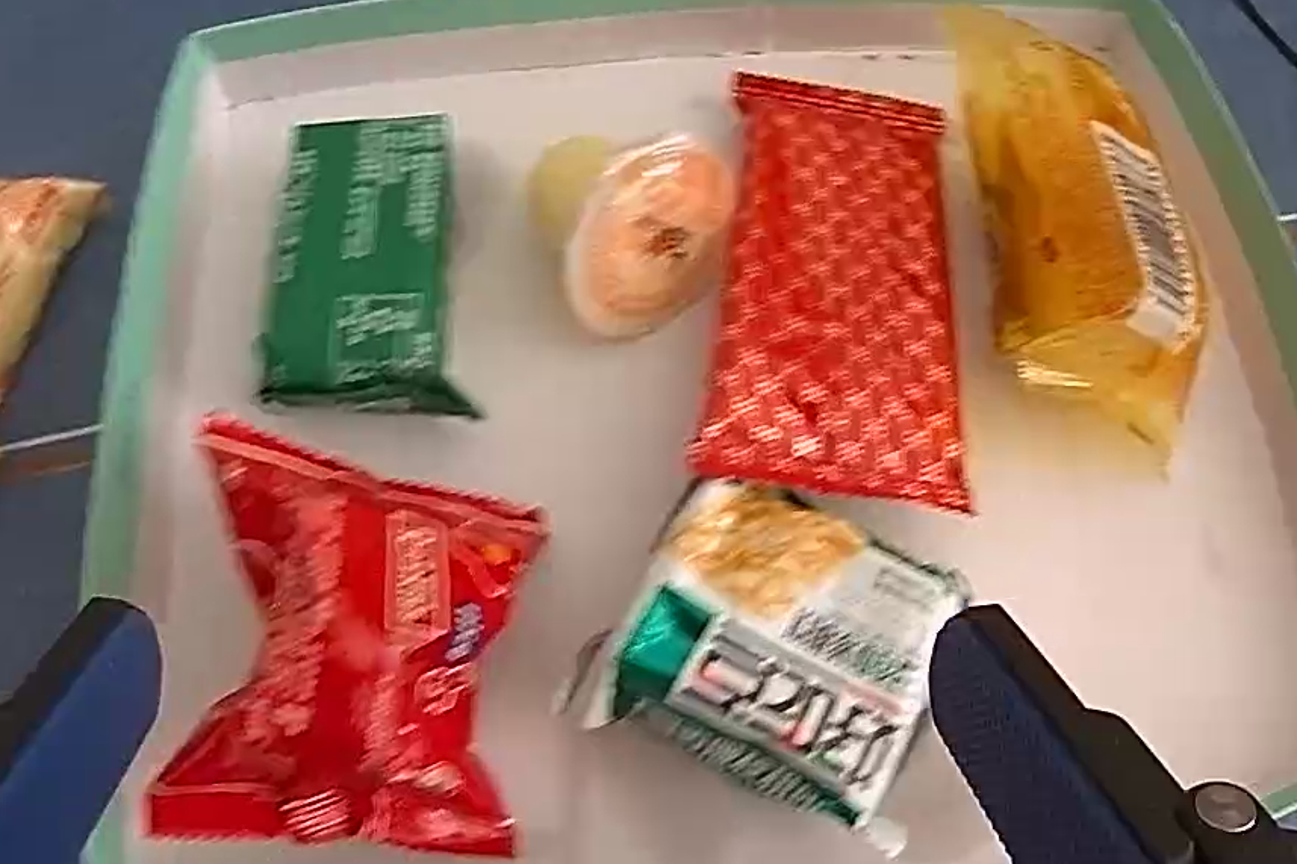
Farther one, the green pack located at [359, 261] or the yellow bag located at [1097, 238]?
the green pack
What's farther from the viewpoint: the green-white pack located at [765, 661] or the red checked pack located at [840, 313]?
the red checked pack
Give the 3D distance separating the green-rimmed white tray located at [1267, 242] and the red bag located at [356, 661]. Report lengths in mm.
243 mm
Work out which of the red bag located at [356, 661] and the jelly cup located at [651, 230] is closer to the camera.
the red bag
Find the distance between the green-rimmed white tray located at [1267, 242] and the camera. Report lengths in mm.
193 mm
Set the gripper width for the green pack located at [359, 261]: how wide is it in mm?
42 mm
